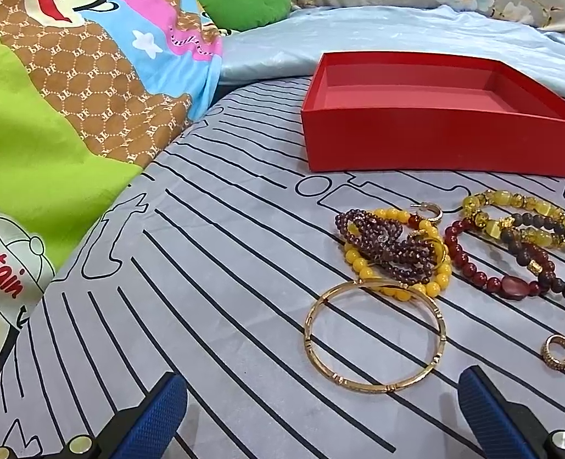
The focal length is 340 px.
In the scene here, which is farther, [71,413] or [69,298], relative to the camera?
[69,298]

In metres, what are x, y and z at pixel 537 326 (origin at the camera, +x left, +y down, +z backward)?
(-0.122, 0.043, -0.123)

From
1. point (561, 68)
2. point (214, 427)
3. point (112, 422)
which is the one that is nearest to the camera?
point (112, 422)

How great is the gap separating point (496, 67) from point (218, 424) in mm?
490

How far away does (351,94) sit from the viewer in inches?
15.17

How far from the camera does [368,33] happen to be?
0.584 metres

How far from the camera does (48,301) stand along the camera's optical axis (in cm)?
19.6

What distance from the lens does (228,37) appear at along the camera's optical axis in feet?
2.666

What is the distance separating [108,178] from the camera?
1.046 feet

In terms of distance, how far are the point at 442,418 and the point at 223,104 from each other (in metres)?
0.430

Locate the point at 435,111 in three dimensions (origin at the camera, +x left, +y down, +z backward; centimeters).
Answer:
(-9.8, -8.1, -19.9)

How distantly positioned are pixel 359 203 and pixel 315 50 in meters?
0.361

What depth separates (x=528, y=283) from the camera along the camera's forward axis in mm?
143

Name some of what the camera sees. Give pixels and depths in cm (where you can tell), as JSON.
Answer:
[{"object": "light blue blanket", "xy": [429, 35], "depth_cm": 56.7}, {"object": "empty red box", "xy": [449, 147], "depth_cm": 21.4}, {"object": "cartoon monkey quilt", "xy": [17, 136]}, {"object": "thin gold bangle", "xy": [309, 340]}, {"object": "small gold hoop earring", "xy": [555, 352]}]

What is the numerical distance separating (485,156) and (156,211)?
24.9cm

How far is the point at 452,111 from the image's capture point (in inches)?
7.71

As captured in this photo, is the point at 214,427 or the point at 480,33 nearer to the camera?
the point at 214,427

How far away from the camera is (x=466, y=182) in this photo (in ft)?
0.707
